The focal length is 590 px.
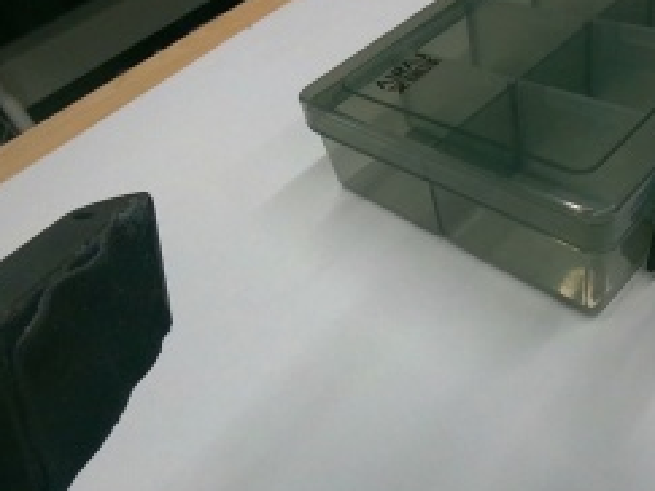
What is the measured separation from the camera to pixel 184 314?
0.754ft

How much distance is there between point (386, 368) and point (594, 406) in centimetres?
6.3

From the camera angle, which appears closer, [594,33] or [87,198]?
[594,33]

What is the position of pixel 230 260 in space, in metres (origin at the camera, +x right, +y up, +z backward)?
(-0.039, -0.006, -0.244)

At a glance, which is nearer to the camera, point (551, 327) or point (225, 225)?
point (551, 327)

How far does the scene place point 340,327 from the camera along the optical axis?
0.203 meters

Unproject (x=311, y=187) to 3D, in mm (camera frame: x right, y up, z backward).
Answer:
(-7, 26, -265)

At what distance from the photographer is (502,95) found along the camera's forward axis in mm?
200

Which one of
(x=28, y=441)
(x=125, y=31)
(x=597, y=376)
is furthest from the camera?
(x=125, y=31)

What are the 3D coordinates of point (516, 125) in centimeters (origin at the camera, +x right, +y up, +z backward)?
(6.8, 4.3, -20.5)

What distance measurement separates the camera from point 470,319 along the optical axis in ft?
0.617

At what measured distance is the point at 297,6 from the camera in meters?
0.419

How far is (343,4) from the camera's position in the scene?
1.321 feet

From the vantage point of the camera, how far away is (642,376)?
15.7 cm

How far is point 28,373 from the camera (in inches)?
2.71

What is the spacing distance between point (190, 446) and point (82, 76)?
162.0cm

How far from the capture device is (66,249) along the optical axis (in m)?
0.080

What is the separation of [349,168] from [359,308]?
0.201 ft

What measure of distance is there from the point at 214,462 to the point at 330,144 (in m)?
0.122

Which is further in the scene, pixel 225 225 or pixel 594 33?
pixel 225 225

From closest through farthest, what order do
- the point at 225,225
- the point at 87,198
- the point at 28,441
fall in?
1. the point at 28,441
2. the point at 225,225
3. the point at 87,198

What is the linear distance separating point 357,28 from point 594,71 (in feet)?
0.597

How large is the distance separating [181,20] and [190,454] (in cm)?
180.6
